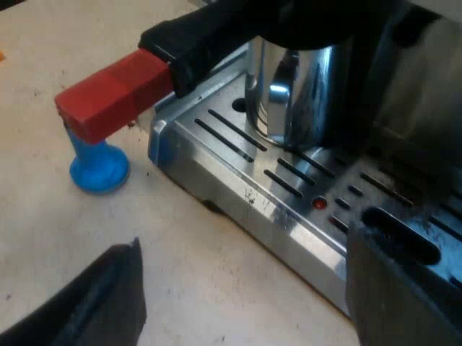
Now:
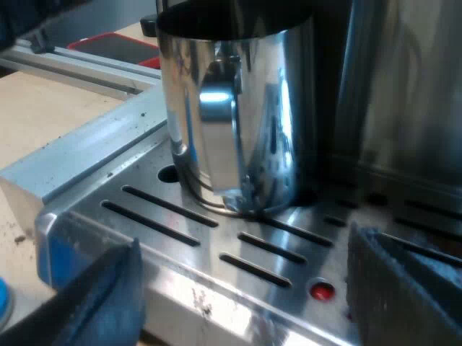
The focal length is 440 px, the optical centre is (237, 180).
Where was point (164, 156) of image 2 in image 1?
[238, 88]
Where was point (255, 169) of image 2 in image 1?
[297, 119]
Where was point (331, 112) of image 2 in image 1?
[361, 82]
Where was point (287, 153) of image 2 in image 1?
[320, 113]
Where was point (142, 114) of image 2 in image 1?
hidden
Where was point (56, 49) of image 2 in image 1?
out of view
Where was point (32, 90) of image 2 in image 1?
out of view
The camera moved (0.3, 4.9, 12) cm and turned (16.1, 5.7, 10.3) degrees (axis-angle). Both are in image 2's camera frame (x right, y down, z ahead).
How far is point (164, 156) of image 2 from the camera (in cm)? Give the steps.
Same point in image 1: (238, 88)
Lens distortion: small
Without the rotation = (238, 88) rotated by (-16.1, -5.7, -10.3) degrees = (189, 218)
Disparity in y = 218 - 156 = 62 px
Pixels from centre = 218 - 180 = 38 px
Depth = (focal length * move down - pixels from centre * move ahead) / disparity = (440 * 4.9 - 38 * 12) / 62 = (2156 - 456) / 62 = 1700 / 62 = 27.4 cm
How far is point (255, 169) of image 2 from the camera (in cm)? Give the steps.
Same point in image 1: (297, 119)
Lens distortion: small
Without the rotation = (297, 119) rotated by (-16.1, -5.7, -10.3) degrees = (252, 237)
Disparity in y = 237 - 169 = 68 px
Pixels from centre = 237 - 180 = 57 px
Depth = (focal length * move down - pixels from centre * move ahead) / disparity = (440 * 4.9 - 57 * 12) / 68 = (2156 - 684) / 68 = 1472 / 68 = 21.6 cm
